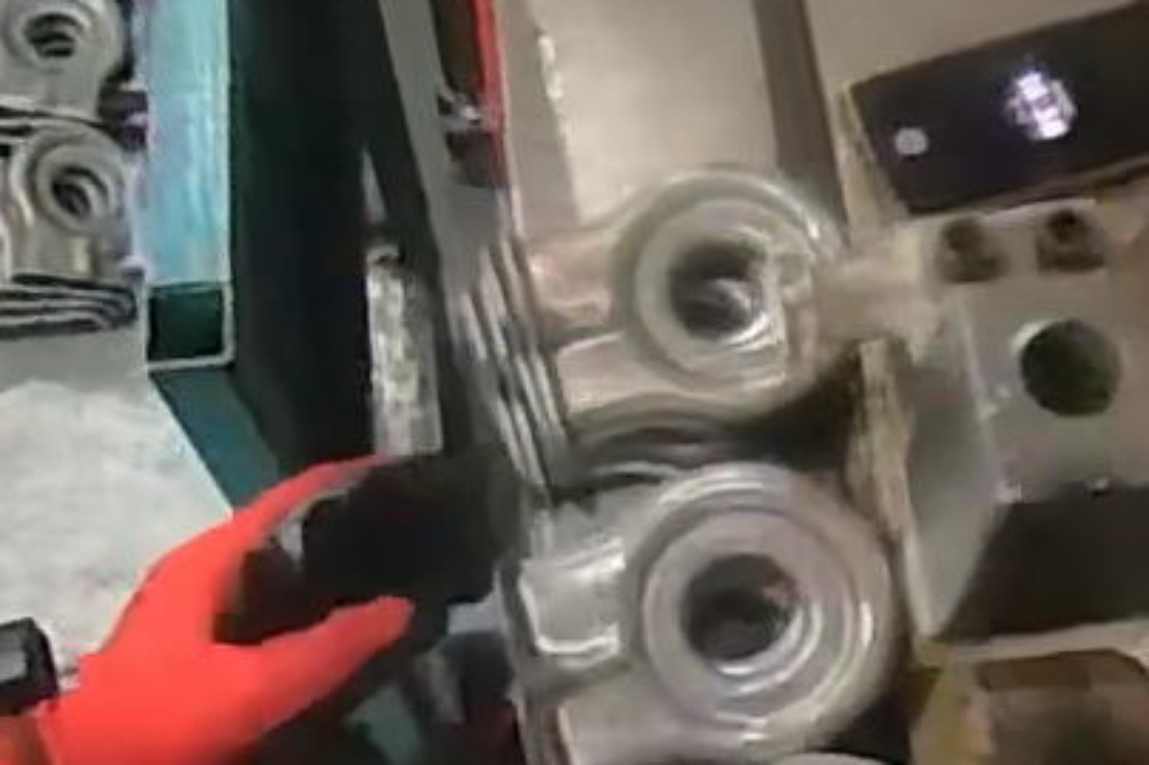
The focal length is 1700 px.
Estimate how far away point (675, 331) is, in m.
0.595
